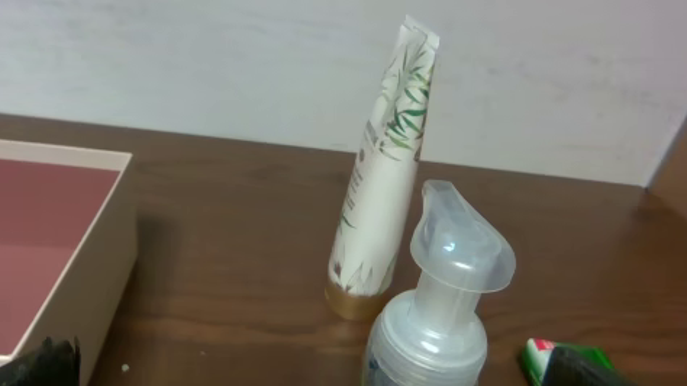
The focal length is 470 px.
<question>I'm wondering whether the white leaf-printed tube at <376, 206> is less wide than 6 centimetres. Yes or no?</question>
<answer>Yes</answer>
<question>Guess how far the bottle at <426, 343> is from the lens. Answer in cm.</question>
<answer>Maybe 16.6 centimetres.</answer>
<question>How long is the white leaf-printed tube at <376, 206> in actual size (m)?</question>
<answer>About 0.207 metres.</answer>
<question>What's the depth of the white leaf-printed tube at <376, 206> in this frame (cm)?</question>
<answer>It's 30.3 centimetres away.</answer>
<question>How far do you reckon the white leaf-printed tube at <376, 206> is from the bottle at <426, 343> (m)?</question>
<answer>Somewhere around 0.146 metres.</answer>
